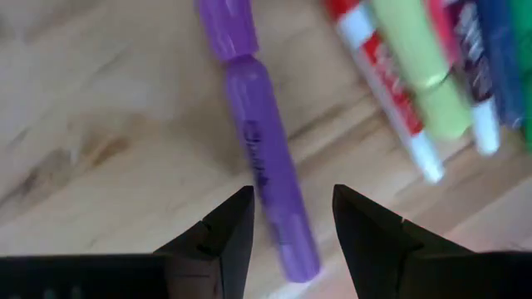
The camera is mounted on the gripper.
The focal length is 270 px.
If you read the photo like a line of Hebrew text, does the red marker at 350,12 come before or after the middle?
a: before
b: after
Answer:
a
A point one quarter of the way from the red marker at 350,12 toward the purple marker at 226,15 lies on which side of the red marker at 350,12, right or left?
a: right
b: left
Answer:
b
